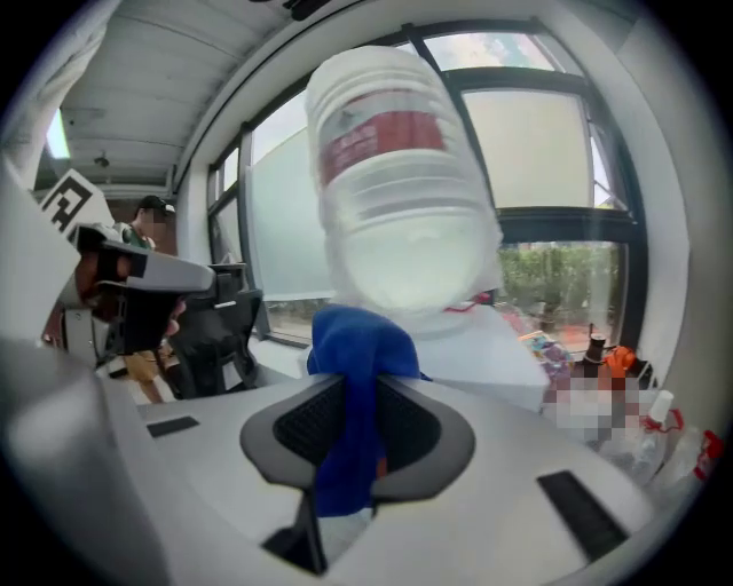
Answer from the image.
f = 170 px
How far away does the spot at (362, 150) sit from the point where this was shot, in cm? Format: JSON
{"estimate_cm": 16}
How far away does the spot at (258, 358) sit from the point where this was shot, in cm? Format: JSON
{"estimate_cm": 110}
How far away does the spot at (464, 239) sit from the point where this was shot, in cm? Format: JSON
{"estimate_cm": 17}
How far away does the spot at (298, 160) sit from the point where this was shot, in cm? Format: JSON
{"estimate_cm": 100}
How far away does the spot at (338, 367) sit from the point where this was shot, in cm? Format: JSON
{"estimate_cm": 10}
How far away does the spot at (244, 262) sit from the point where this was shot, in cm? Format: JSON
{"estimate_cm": 132}
